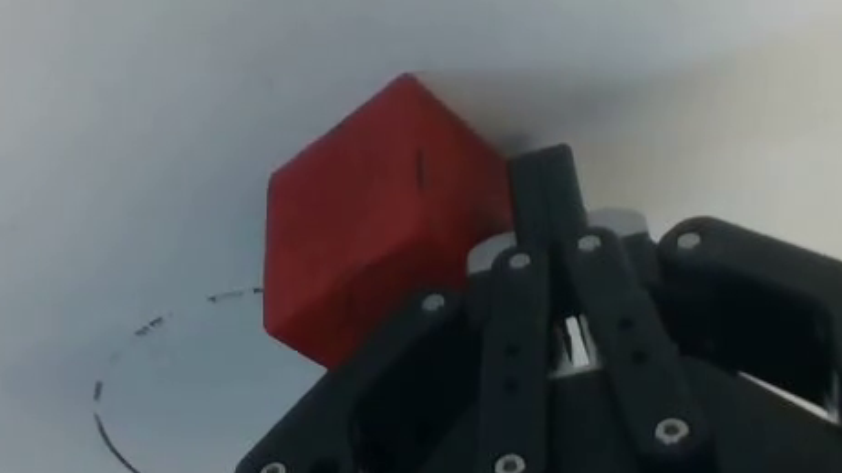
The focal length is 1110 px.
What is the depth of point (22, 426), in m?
0.376
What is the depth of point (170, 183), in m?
0.285
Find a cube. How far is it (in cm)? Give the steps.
Pixel: (388, 234)
Edges: (263, 308), (483, 139)
Apparent size = sqrt((483 - 263)^2 + (308 - 139)^2) = 277 px
Actual size: about 6.6 cm
Distance from the camera = focal length * actual size / apparent size = 1110 * 6.6 / 277 = 26.4 cm
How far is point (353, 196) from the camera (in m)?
0.261
